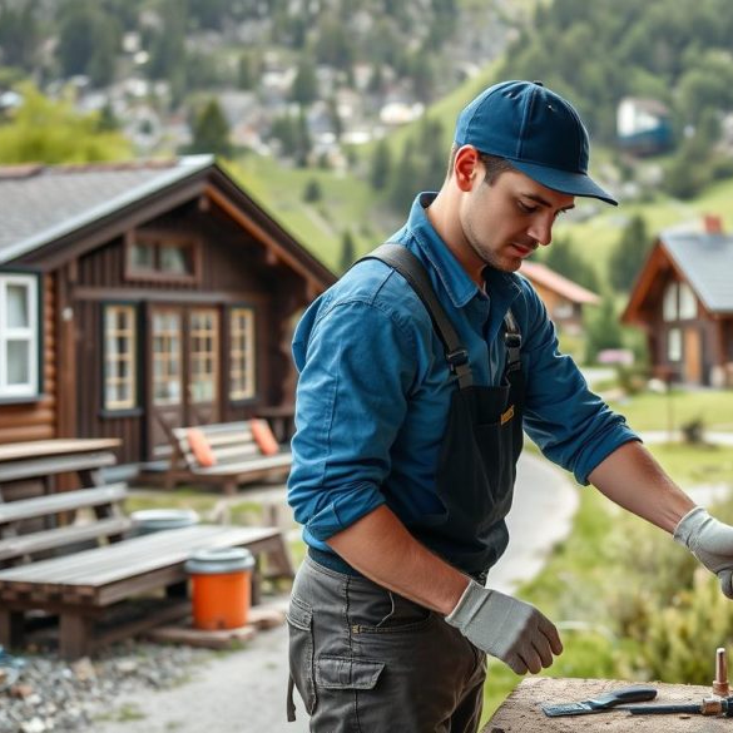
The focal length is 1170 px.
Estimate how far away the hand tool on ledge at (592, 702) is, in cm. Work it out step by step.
Endpoints: (543, 714), (657, 690)
Physical size ≈ 26.9 cm
Size in pixels = √((657 - 543)² + (714 - 690)²) = 116 px
Depth = focal length · physical size / size in pixels = 1170 · 26.9 / 116 = 271.3 cm
